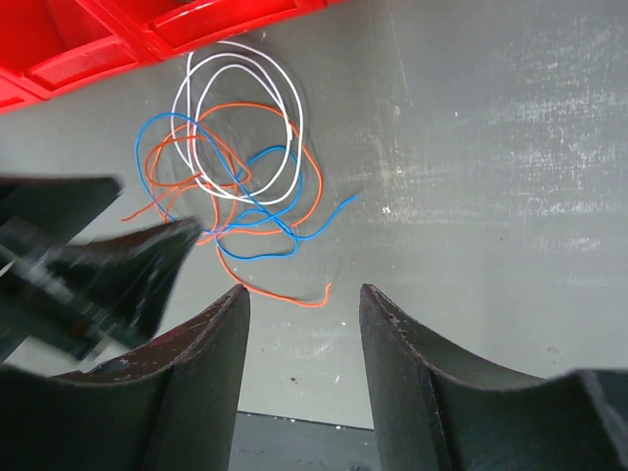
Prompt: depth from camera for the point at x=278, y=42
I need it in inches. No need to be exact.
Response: I'd estimate 10 inches.

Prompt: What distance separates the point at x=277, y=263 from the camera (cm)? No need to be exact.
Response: The camera is 34 centimetres from the point at x=277, y=263.

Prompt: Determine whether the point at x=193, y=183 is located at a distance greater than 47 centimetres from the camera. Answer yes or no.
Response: no

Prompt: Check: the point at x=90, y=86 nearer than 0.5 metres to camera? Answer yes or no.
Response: yes

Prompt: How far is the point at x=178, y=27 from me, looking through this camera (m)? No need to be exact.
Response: The depth is 0.24 metres.

